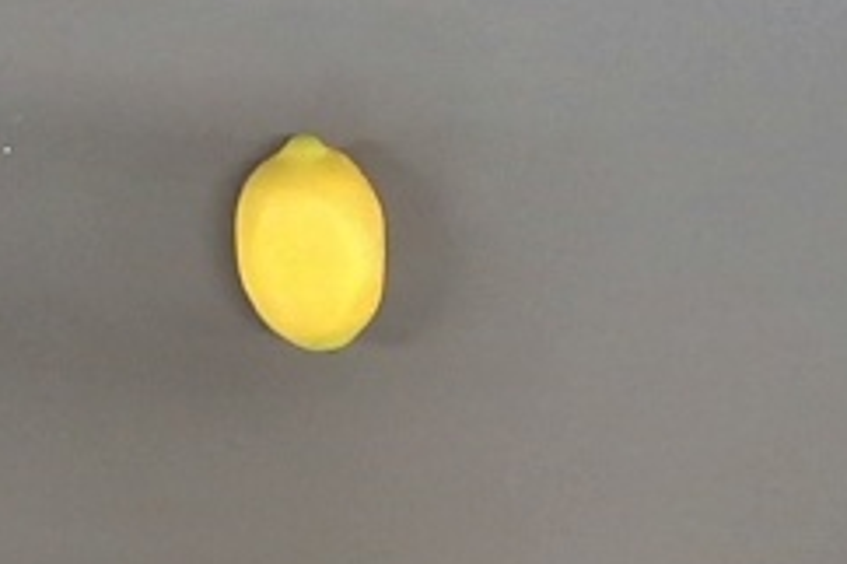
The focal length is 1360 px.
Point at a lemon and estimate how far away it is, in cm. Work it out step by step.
Pixel: (313, 225)
Endpoints: (309, 138), (309, 348)
Size in pixels = 348 - 138 = 210 px
Physical size ≈ 8.8 cm
Depth = focal length × physical size / size in pixels = 1360 × 8.8 / 210 = 57.0 cm
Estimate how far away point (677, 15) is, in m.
0.575
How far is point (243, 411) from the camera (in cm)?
62.0
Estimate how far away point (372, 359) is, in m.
0.613
